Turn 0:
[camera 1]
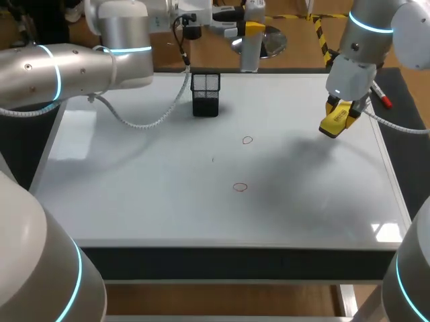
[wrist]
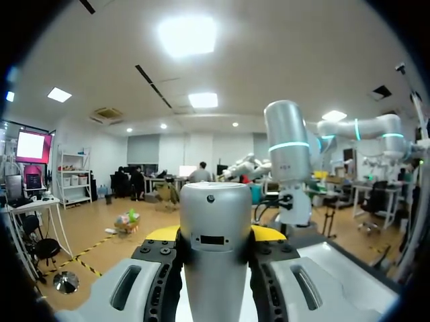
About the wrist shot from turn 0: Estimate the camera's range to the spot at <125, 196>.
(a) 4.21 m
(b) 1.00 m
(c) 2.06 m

a

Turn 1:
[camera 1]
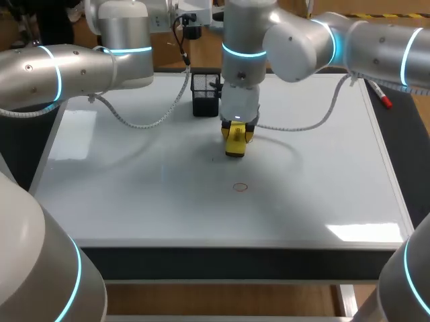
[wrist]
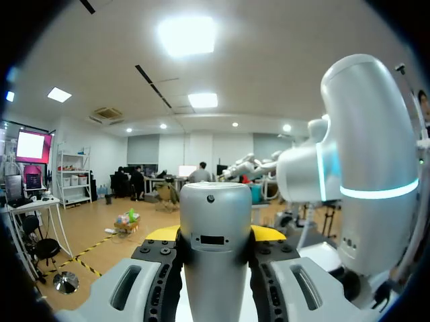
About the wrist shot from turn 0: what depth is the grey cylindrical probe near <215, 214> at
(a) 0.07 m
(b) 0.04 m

a

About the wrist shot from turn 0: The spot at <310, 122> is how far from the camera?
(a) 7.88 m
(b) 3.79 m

b

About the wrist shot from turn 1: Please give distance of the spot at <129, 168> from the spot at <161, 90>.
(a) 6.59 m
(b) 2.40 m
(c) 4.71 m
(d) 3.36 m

d

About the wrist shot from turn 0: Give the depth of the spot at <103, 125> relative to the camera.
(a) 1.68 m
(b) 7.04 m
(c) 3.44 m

c

